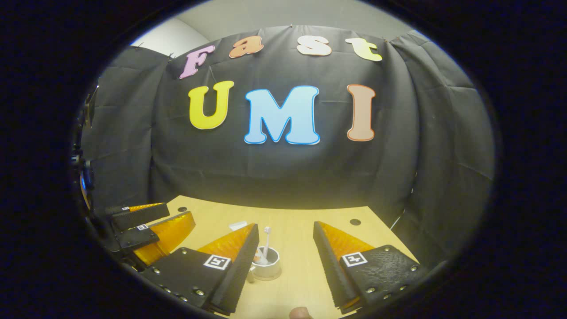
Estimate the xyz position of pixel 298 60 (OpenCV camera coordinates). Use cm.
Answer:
(7.4, -61.0, 56.3)

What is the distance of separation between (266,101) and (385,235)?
0.830 meters

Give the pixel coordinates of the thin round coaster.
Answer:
(266, 278)

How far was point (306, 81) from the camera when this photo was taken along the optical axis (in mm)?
575

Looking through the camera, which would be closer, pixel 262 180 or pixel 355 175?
pixel 355 175

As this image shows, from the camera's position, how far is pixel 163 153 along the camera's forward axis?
2.284ft

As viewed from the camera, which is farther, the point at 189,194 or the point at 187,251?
the point at 189,194

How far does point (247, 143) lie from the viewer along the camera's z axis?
0.665m

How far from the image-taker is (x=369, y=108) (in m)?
0.526

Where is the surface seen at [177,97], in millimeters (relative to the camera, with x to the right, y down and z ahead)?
(-698, -492, 642)

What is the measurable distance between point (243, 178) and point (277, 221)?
0.973ft

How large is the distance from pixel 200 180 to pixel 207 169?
0.094 meters

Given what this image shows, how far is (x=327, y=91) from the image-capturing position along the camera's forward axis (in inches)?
22.17

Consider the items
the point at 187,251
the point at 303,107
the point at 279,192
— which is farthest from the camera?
the point at 279,192

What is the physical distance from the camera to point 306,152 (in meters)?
0.617

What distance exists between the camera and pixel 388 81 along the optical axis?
19.00 inches

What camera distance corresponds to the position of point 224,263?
6.1cm

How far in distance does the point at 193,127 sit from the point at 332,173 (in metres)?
0.783
